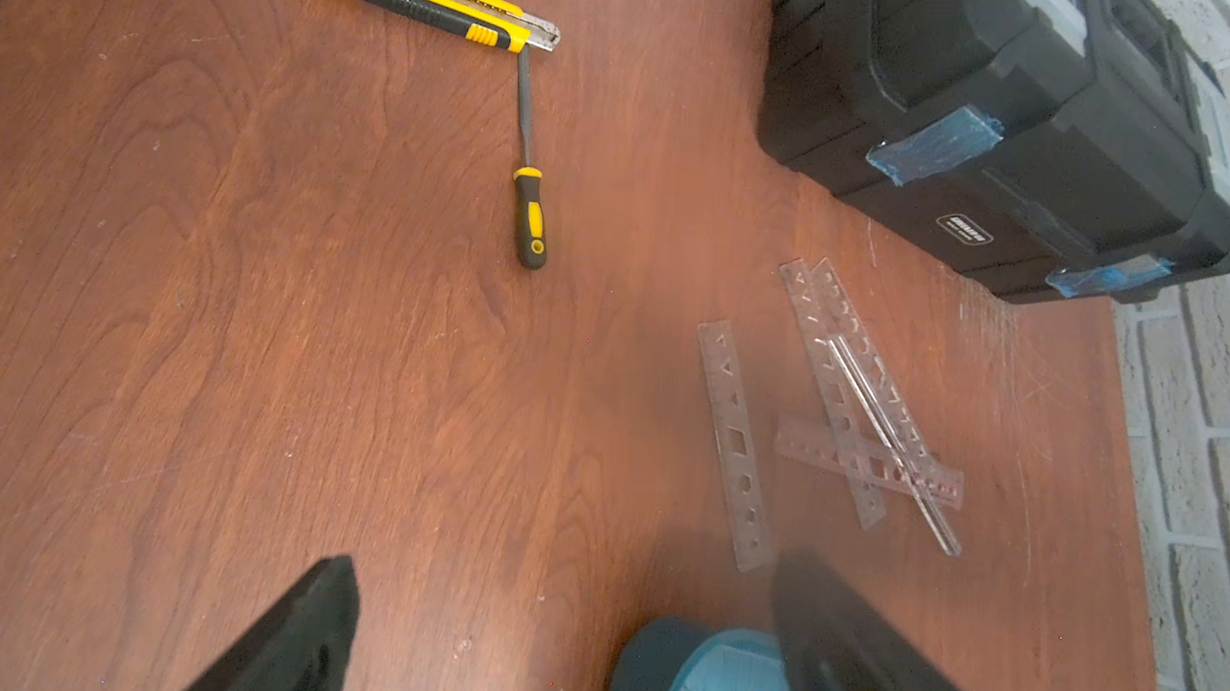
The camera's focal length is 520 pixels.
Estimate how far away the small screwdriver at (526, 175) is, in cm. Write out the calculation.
Actual size ~ 14.7 cm
Edge pixels: (520, 51), (532, 269)
Size in the image = sqrt((532 - 520)**2 + (269 - 51)**2) = 218 px
Depth = focal length * actual size / size in the image = 520 * 14.7 / 218 = 35.1 cm
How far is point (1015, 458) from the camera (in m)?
0.530
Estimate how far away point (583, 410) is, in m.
0.329
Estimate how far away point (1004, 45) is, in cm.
32.5
